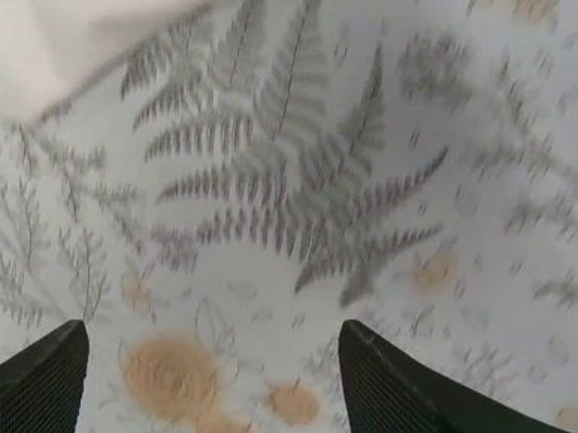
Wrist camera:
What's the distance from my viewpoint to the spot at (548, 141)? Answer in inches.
8.3 in.

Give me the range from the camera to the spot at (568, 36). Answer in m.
Estimated at 0.203 m.

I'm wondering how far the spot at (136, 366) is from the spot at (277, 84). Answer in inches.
About 5.4 in, straight-line.

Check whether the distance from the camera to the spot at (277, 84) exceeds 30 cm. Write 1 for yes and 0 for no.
0

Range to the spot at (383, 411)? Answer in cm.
The camera is 11.3 cm from the spot at (383, 411).

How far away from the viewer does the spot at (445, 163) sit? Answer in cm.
21.8 cm.

